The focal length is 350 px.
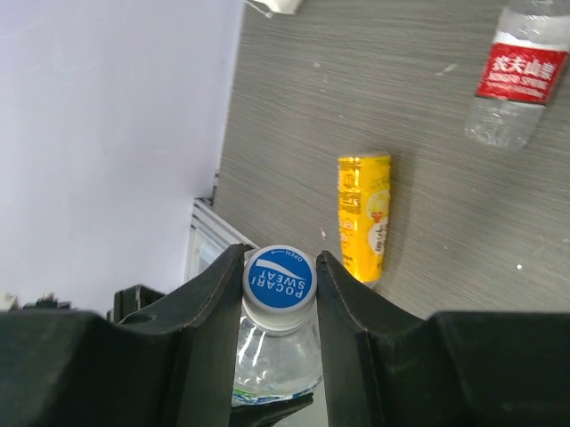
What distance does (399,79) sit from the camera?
0.454 meters

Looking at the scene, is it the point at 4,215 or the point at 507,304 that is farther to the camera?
the point at 4,215

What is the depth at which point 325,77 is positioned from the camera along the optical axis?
1.768 ft

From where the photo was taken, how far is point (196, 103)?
756 mm

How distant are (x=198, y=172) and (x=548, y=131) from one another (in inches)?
26.83

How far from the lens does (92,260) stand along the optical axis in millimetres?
751

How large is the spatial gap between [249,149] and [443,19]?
1.299ft

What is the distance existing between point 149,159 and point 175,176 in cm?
7.6

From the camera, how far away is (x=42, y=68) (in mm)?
555

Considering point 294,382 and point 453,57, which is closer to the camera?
point 294,382

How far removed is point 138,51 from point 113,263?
0.458m

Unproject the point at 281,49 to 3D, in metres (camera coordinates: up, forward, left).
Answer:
(0.283, 0.600, 0.008)

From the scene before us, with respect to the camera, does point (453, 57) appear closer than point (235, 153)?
Yes

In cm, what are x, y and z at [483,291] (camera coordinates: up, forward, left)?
(-9.2, 40.6, -23.1)

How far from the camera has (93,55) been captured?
594 millimetres

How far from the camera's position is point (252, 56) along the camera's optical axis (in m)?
0.655

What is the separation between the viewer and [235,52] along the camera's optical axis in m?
0.711

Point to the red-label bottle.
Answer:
(524, 71)
